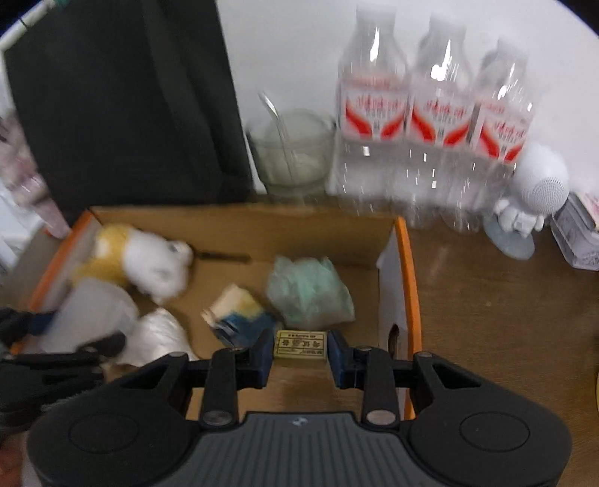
Tell me how far into the scene the orange-rimmed cardboard box at pixel <406, 262> sits, measured from the camera.

17.7 cm.

Tell me how far into the scene the greenish plastic wad at pixel <311, 292> sits, measured from the camera.

19.1 cm.

Tell me how far into the scene the crushed blue-and-cream packet at pixel <236, 311> sits, measured from the camera.

21.7 cm.

Tell me how far into the scene the yellow-and-white plush toy at pixel <150, 262> sits, measured from the camera.

22.2 cm.

Tell me how far into the scene the small yellowish labelled box at pixel <300, 347> sits, measured from the camera.

12.3 cm.

Tell me how far into the scene the black monitor at pixel <124, 105> sits, measured from the camera.

14.8 cm.

distance the crumpled white tissue at pixel <157, 337> and the greenish plastic wad at pixel <311, 292>

12.8 cm.

Tell me how far into the scene the spot at pixel <124, 252> sits, measured from the camera.

22.4 cm.

